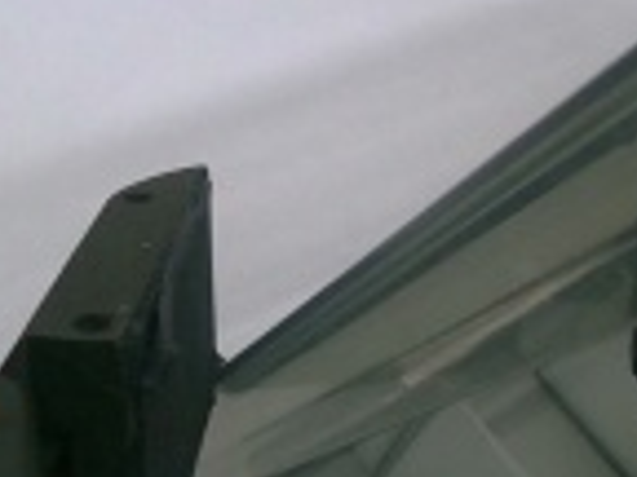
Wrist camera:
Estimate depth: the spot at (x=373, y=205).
Approx. 235 millimetres.
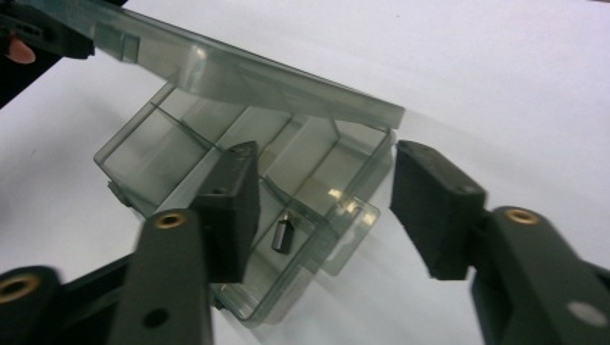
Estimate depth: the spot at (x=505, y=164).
Approx. 188 millimetres.
